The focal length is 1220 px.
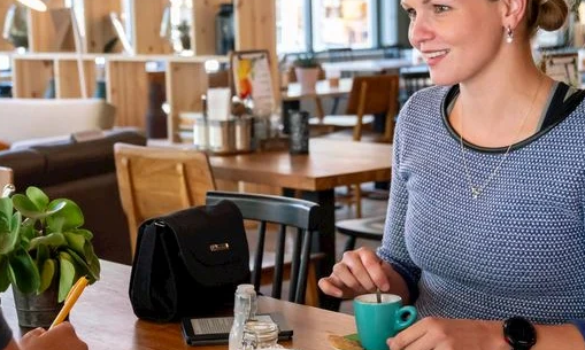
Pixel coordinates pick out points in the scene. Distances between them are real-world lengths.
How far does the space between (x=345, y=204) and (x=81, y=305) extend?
18.7 ft

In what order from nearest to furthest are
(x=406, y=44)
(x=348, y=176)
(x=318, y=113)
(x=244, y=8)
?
1. (x=348, y=176)
2. (x=244, y=8)
3. (x=318, y=113)
4. (x=406, y=44)

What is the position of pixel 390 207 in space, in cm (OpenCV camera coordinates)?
(19, 6, 231)

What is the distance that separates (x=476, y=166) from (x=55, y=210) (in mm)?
694

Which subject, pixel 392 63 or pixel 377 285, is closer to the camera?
pixel 377 285

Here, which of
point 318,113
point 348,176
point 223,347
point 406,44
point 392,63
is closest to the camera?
point 223,347

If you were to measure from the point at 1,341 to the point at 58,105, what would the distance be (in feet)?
18.6

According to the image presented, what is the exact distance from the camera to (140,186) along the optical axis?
397 cm

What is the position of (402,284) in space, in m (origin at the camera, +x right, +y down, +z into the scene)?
(0.19, 0.19, 2.15)

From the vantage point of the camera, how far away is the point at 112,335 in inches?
76.8

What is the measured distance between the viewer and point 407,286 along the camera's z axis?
7.10 ft

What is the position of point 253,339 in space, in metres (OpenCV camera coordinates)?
(-0.05, 0.23, 1.71)

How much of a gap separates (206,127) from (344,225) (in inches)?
26.5

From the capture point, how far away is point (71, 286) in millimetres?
1958

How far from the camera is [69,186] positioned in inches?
195

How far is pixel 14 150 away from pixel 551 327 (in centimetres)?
350

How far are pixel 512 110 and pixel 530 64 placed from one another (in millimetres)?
92

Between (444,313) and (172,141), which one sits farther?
(172,141)

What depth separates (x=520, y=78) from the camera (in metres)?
2.03

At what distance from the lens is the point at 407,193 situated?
7.38ft

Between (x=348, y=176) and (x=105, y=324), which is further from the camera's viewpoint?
(x=348, y=176)

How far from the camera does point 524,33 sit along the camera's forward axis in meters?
2.07

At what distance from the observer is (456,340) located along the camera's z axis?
1.63m
